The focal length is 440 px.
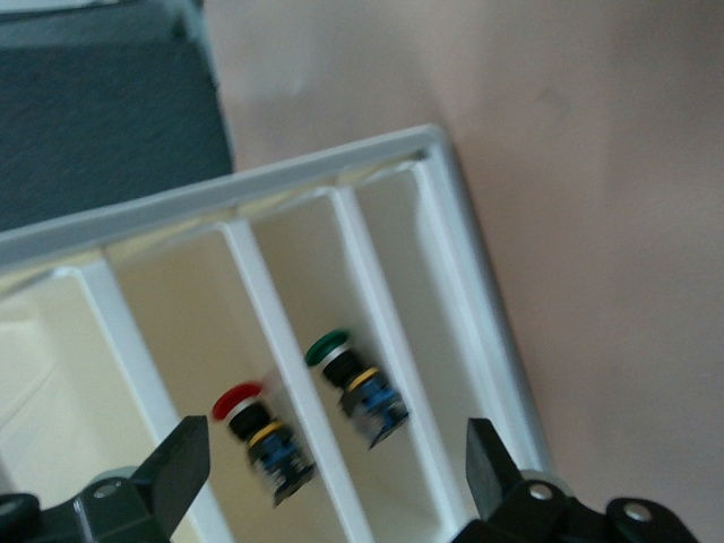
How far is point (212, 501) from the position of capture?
0.202m

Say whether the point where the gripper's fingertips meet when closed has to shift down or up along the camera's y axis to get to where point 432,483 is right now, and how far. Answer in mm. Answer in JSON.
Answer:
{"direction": "down", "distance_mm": 74}

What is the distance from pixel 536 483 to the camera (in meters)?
0.107

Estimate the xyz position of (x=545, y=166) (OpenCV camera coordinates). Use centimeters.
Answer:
(10.1, -6.2, 24.6)

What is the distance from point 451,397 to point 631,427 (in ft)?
0.420

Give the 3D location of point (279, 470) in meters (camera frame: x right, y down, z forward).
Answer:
(-0.056, 0.126, 0.283)

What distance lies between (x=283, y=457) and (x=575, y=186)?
0.241m

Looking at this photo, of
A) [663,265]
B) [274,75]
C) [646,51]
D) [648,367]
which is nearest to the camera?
[646,51]

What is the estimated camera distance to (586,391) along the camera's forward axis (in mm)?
273

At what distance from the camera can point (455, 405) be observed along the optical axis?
350 millimetres

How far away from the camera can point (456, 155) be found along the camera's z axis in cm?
29.5

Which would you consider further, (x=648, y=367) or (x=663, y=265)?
(x=648, y=367)

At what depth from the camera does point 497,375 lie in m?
0.310

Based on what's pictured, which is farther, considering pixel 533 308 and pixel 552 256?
pixel 533 308

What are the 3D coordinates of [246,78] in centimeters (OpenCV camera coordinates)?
(-14.1, -23.3, 51.3)

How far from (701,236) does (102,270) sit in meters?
0.265

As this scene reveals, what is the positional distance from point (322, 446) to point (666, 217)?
20.8 centimetres

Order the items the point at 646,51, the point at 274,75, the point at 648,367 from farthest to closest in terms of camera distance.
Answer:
1. the point at 274,75
2. the point at 648,367
3. the point at 646,51

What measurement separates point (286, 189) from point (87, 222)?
9.3cm

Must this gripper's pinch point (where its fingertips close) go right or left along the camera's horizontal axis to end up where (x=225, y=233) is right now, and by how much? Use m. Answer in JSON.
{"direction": "left", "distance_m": 0.062}

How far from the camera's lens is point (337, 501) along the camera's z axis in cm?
24.2

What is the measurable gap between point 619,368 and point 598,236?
0.078 metres

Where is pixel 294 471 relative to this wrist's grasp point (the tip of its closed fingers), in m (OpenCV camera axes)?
(-0.036, 0.064, 0.120)

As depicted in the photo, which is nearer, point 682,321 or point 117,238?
point 117,238

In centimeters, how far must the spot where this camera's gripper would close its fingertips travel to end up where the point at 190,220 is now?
12.5

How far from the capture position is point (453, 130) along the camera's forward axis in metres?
0.291

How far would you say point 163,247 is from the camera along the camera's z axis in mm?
232
